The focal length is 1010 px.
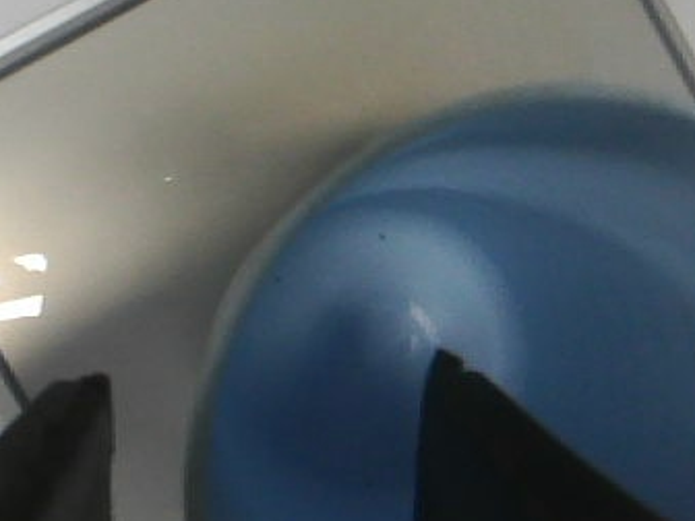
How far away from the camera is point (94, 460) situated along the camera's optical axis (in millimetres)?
108

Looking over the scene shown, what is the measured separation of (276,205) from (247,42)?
0.095 feet

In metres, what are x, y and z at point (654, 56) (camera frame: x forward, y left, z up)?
(0.193, -0.057, 0.038)

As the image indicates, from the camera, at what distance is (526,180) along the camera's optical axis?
17.3 cm

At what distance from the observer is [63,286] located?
0.170m

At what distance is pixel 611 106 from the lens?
163 millimetres

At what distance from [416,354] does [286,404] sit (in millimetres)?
26

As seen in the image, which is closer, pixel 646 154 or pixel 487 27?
pixel 646 154

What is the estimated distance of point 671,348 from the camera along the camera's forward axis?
16.7 centimetres

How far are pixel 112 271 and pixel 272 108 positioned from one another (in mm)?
40

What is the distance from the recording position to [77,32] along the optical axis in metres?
0.169

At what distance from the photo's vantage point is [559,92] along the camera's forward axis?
0.566 ft

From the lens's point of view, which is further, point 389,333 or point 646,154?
point 389,333

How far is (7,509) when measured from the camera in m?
0.085

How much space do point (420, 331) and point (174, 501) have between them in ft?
0.176

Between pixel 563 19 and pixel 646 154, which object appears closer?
pixel 646 154

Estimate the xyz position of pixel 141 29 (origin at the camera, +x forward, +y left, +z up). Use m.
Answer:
(0.170, 0.035, 0.040)

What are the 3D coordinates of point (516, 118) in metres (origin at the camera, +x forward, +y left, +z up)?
(0.165, -0.027, 0.023)

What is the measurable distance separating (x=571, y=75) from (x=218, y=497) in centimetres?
9.8

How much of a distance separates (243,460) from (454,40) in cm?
8.4

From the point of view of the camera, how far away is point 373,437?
0.189m
